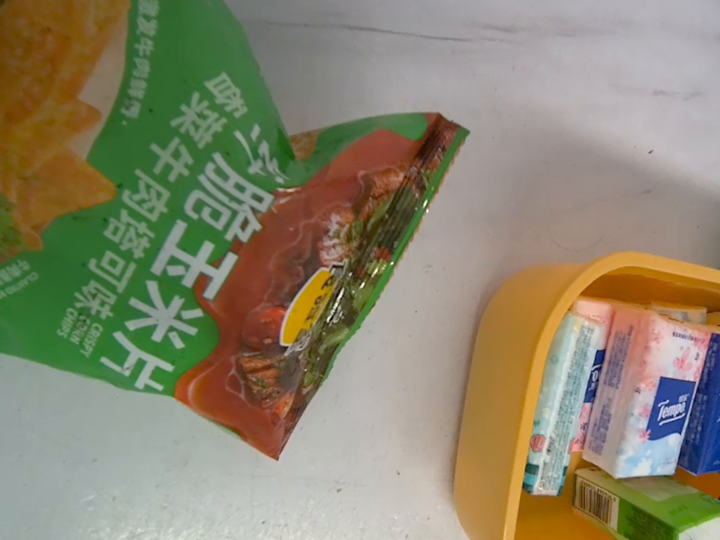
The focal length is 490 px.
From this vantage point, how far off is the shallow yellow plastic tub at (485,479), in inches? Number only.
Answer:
7.6
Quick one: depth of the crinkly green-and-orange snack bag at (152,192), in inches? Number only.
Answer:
5.3
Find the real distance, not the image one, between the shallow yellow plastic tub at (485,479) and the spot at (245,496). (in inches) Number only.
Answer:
3.8
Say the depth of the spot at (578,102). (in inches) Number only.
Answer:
9.4
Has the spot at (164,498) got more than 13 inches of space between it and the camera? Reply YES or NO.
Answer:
NO
